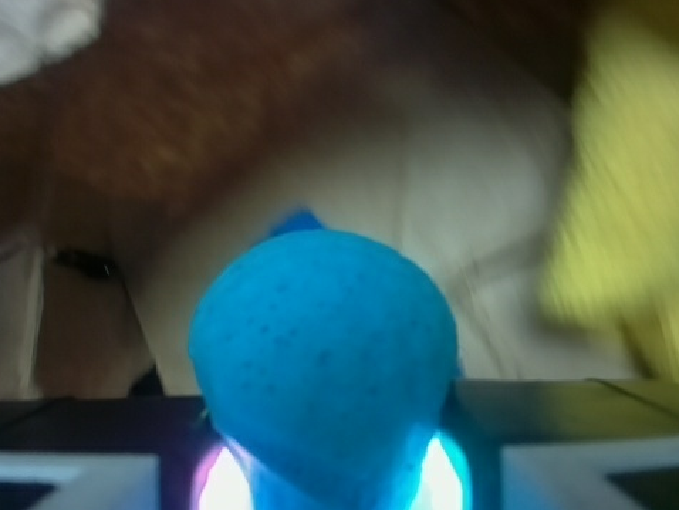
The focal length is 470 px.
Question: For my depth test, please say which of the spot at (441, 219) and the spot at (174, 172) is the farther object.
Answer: spot at (174, 172)

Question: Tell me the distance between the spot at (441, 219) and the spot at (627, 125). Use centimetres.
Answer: 5

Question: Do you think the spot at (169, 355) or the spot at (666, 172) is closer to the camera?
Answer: spot at (666, 172)

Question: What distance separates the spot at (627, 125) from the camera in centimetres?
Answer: 10

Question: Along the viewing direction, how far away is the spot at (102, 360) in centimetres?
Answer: 14

